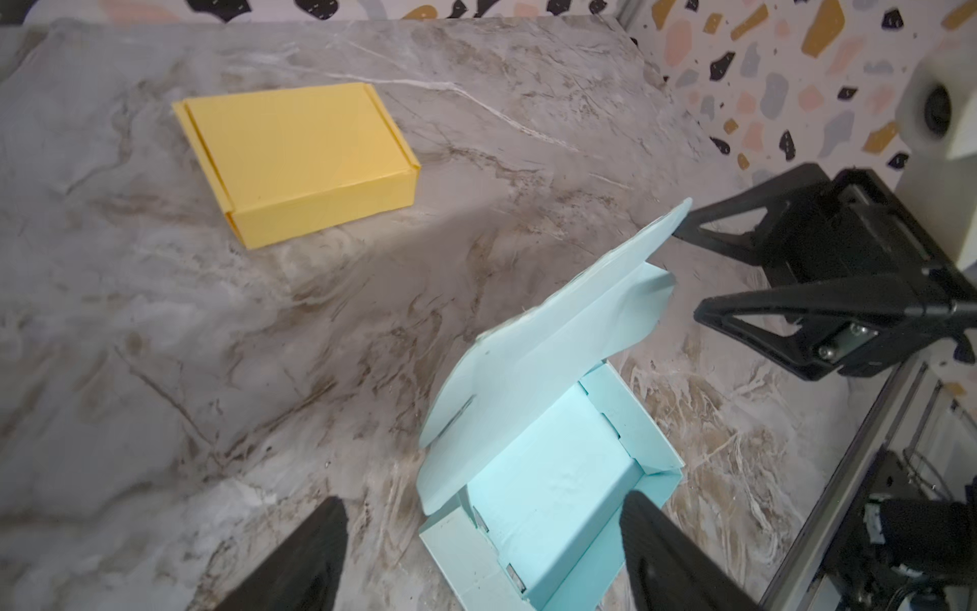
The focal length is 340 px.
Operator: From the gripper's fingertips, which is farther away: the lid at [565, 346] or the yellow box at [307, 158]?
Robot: yellow box
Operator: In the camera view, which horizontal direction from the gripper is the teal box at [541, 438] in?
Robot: right
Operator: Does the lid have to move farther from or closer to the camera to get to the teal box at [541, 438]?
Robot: farther
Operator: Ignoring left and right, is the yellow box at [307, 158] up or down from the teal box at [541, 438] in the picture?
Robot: up
